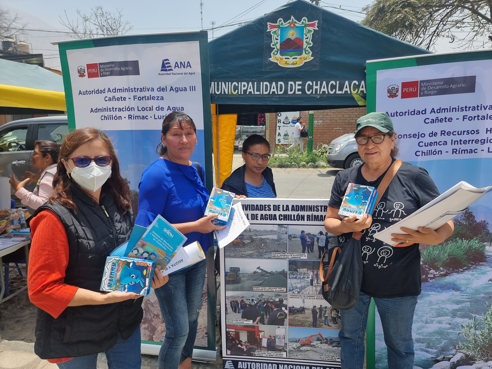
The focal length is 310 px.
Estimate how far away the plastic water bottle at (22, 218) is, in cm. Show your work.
Endpoints: (20, 207), (24, 229)
Actual size ≈ 28.1 cm
Size in pixels = √((24 - 20)² + (229 - 207)²) = 22 px
Depth = focal length × actual size / size in pixels = 310 × 28.1 / 22 = 396.0 cm
